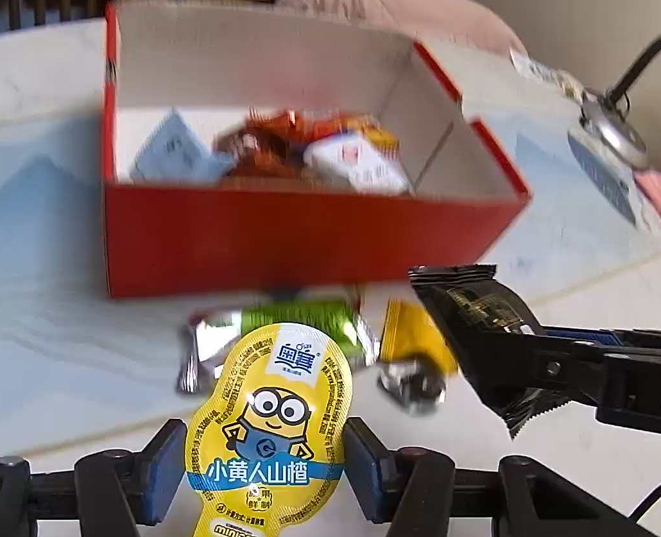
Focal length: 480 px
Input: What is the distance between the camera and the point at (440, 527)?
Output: 7.1 centimeters
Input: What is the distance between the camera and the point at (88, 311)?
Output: 26.9 centimeters
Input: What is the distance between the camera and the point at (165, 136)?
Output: 32.3 centimeters
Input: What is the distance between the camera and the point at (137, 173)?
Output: 33.4 centimeters
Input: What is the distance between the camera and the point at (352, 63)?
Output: 42.5 centimeters
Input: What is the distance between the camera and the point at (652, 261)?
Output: 58.5 centimeters
